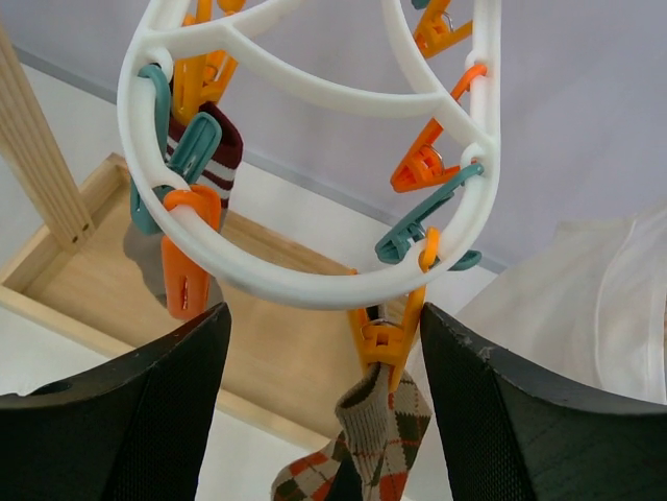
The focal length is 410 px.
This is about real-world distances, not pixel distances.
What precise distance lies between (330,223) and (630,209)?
1.439 ft

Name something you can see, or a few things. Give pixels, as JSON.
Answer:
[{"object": "hanger", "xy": [313, 284]}]

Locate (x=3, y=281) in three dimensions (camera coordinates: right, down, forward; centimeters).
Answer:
(-37.6, 3.1, 46.0)

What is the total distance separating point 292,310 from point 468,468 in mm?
498

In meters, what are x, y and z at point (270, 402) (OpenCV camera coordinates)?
(-0.081, 0.191, 0.524)

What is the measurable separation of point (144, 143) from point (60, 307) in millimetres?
493

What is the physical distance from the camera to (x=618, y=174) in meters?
0.534

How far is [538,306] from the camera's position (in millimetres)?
358

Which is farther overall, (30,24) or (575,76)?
(30,24)

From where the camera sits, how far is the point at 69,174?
0.451m

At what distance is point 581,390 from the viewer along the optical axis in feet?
0.248

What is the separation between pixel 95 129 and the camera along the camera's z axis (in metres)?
0.640

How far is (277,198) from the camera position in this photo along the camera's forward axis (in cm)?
67.6

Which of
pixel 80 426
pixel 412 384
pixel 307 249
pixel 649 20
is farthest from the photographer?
pixel 307 249

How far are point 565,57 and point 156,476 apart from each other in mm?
529

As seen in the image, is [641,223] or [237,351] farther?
[237,351]

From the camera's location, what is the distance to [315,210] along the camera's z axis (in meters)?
0.686

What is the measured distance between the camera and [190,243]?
11.5cm
